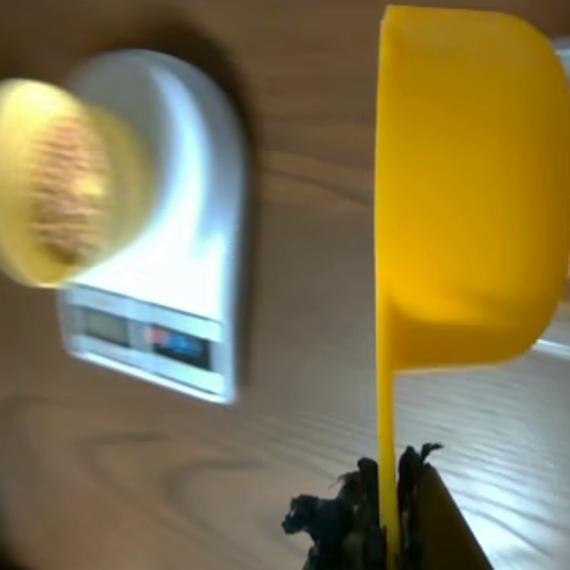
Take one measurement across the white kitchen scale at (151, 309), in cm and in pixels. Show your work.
Physical span ≈ 22.0 cm
Edges: (148, 379), (159, 53)
Apparent span = √((159 - 148)² + (379 - 53)²) = 326 px
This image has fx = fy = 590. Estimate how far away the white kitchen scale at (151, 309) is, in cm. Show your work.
Distance = focal length · physical span / apparent span = 590 · 22.0 / 326 = 39.8 cm
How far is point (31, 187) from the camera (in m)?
0.377
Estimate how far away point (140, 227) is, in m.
0.356
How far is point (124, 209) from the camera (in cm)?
33.8
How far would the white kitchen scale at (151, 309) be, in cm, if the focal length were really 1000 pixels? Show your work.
Distance = focal length · physical span / apparent span = 1000 · 22.0 / 326 = 67.5 cm
